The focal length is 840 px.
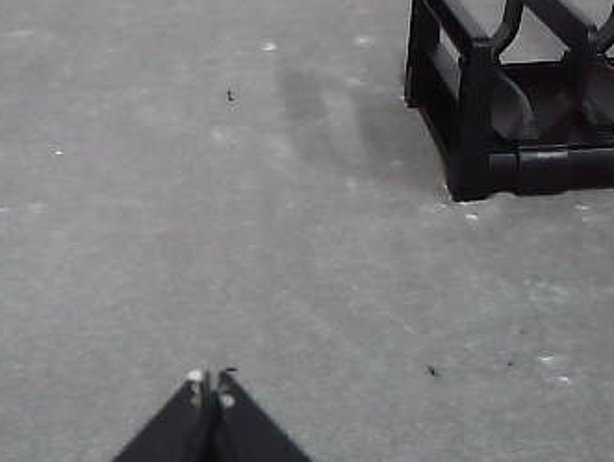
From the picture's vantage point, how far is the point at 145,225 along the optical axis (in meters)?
0.385

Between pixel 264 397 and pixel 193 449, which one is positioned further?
pixel 264 397

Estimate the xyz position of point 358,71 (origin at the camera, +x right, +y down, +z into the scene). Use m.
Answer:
(0.032, -0.101, 0.538)

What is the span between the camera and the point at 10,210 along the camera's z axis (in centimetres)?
39.5

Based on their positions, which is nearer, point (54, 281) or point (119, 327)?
point (119, 327)

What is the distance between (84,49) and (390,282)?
1.077 feet

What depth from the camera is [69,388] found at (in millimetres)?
295

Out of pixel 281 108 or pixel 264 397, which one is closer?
pixel 264 397

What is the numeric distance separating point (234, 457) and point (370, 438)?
187mm

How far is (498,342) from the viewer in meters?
0.322

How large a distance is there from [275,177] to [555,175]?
131mm

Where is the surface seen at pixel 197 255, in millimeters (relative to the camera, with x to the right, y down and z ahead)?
(-48, 11, 366)

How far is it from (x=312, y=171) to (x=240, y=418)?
320 millimetres

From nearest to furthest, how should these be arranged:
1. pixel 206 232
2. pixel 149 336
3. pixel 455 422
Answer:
1. pixel 455 422
2. pixel 149 336
3. pixel 206 232

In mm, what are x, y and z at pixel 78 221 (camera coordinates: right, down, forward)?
(-107, -4, 387)

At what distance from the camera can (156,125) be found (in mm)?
474

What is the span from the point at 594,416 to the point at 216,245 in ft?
0.543

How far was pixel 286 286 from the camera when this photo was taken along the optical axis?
34.8 centimetres

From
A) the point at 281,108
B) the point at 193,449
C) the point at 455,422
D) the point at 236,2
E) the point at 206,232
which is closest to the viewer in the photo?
the point at 193,449

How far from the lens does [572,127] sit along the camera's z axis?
0.440 m

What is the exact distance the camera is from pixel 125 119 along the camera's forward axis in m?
0.479

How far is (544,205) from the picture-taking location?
1.325 feet
